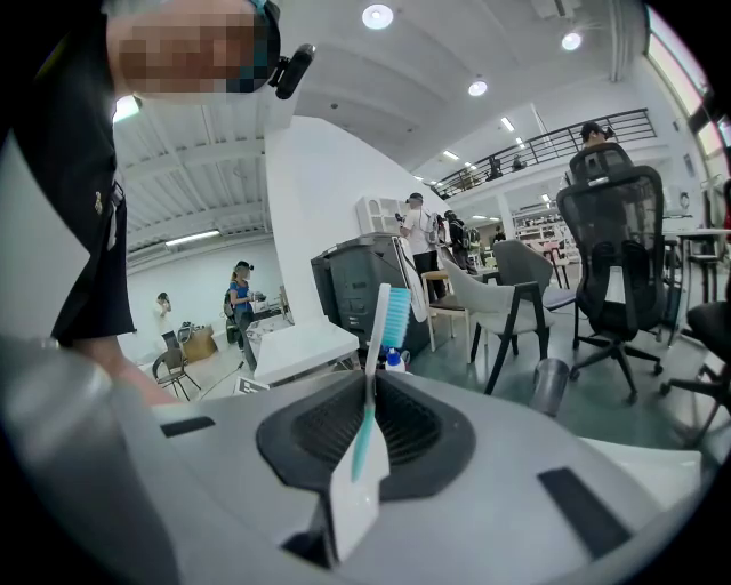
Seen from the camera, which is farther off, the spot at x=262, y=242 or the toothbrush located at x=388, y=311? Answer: spot at x=262, y=242
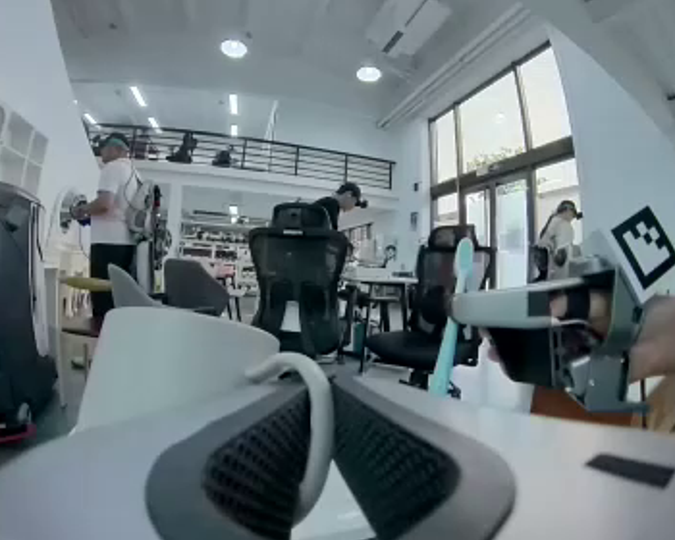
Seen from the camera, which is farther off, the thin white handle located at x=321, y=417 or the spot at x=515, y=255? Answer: spot at x=515, y=255
